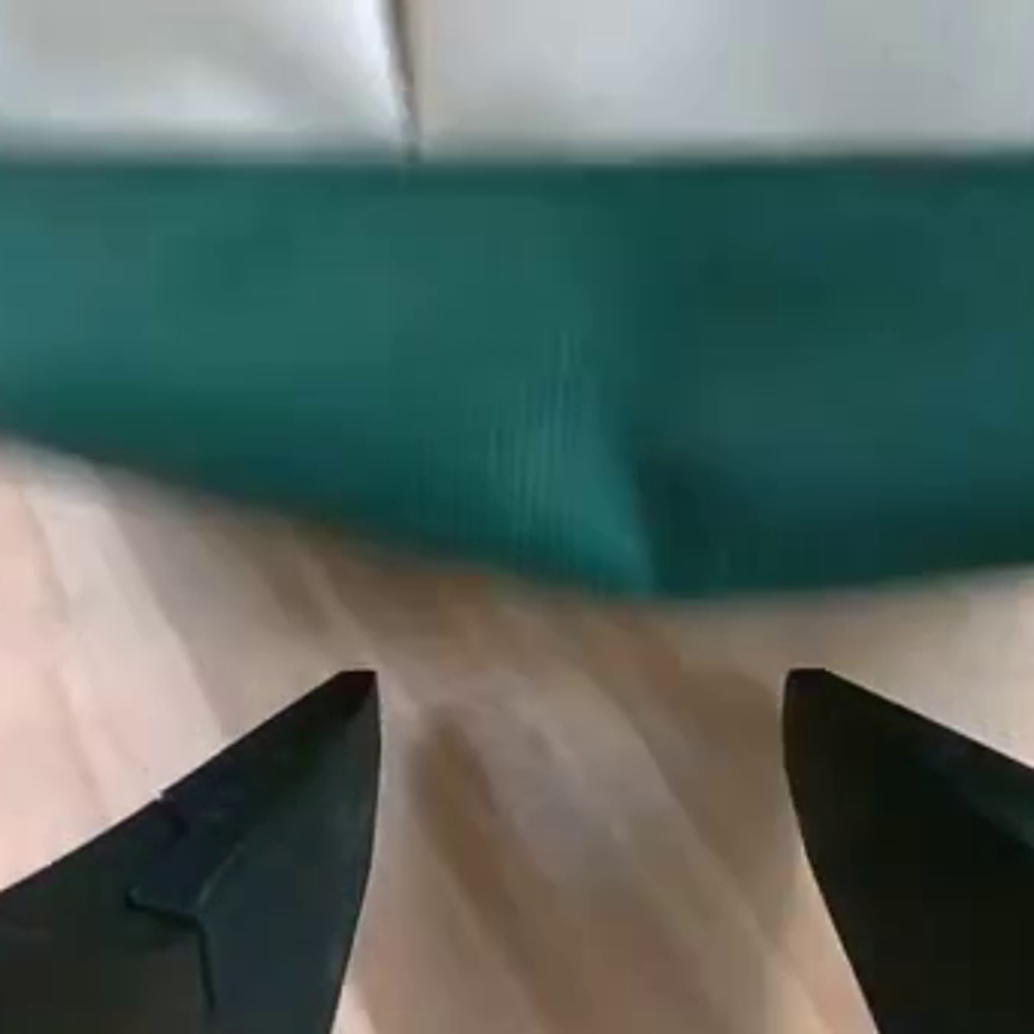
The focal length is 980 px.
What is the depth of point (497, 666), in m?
0.122
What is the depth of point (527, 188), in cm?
12.4
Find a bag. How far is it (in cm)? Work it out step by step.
Pixel: (518, 355)
Opposite edges: (500, 164), (505, 566)
Apparent size = √((505 - 500)² + (566 - 164)²) = 402 px
True size ≈ 5.2 cm
Distance = focal length × true size / apparent size = 980 × 5.2 / 402 = 12.7 cm
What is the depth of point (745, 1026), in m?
0.107
